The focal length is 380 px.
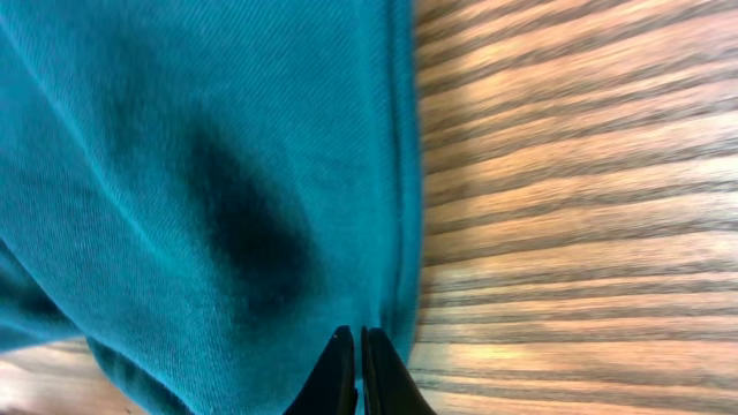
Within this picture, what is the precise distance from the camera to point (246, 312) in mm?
109

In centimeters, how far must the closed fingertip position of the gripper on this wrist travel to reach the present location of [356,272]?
2.0

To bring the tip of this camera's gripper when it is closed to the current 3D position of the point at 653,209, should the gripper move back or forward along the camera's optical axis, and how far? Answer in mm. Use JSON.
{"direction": "back", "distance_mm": 17}

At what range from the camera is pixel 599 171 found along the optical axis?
78mm

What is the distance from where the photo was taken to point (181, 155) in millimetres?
101

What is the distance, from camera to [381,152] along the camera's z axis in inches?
3.55

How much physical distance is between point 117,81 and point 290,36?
1.98 inches

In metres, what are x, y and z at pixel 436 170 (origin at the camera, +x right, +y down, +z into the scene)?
(0.017, -0.009, 0.090)

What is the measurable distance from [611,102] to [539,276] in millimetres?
44

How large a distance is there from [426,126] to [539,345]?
7.0 cm

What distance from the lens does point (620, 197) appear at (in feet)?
0.26

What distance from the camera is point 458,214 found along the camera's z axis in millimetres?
94

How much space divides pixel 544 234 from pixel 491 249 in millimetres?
13

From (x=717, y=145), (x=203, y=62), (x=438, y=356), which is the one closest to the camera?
(x=717, y=145)

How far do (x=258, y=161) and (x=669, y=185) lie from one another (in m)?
0.09

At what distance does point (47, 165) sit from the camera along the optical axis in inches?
4.49

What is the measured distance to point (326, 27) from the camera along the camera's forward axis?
80mm

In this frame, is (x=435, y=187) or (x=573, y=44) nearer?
(x=573, y=44)

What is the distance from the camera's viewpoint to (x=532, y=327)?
0.10 metres

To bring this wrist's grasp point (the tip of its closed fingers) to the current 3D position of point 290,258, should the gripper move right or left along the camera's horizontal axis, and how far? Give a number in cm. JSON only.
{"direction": "left", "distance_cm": 2.2}

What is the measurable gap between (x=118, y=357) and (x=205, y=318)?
56 mm

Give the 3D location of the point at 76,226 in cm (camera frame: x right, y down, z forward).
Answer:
(-9.0, 0.6, 11.5)

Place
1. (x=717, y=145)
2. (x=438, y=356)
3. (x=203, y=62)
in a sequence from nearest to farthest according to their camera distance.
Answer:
(x=717, y=145) < (x=203, y=62) < (x=438, y=356)

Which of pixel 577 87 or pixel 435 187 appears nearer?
pixel 577 87

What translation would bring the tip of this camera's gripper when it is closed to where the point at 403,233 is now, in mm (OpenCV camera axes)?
(10, -28, 3)

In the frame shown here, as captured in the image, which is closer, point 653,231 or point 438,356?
point 653,231

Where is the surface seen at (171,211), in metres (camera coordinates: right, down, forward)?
(-0.054, 0.001, 0.103)
